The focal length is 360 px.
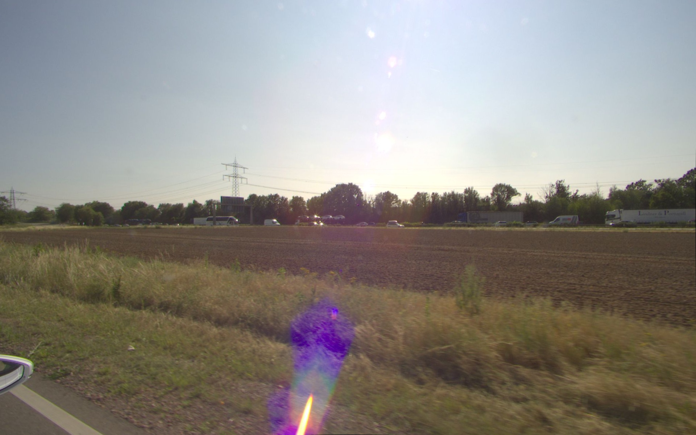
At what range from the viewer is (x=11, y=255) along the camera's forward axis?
527 inches

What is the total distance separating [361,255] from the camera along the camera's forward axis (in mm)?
18387

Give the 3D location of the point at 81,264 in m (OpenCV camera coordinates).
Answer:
(-6.60, 0.95, 8.78)

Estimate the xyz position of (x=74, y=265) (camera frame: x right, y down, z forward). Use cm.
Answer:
(-678, 100, 880)

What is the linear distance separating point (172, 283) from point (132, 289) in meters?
0.77

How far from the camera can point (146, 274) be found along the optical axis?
25.3 feet

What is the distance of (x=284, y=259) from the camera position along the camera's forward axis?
16261 mm

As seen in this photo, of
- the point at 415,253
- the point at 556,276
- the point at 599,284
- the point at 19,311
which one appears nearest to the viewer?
the point at 19,311

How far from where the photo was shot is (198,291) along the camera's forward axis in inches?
287

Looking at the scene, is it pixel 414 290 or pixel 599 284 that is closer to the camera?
pixel 414 290

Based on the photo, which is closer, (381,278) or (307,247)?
(381,278)

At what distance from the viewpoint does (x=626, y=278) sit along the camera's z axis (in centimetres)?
1165

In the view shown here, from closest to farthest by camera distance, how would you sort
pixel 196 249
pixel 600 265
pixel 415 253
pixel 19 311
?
1. pixel 19 311
2. pixel 600 265
3. pixel 415 253
4. pixel 196 249

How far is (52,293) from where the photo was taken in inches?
327

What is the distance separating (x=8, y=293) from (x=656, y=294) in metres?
15.5

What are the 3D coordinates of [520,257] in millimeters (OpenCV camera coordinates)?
(9005, 1679, 18663)

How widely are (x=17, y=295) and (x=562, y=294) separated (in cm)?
1296

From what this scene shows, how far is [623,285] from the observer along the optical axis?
10.4 m

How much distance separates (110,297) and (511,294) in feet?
30.2

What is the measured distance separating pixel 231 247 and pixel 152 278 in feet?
53.9

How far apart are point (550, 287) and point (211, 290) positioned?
884 centimetres

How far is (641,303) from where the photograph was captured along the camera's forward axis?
8.13 m

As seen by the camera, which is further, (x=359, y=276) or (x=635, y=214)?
(x=635, y=214)
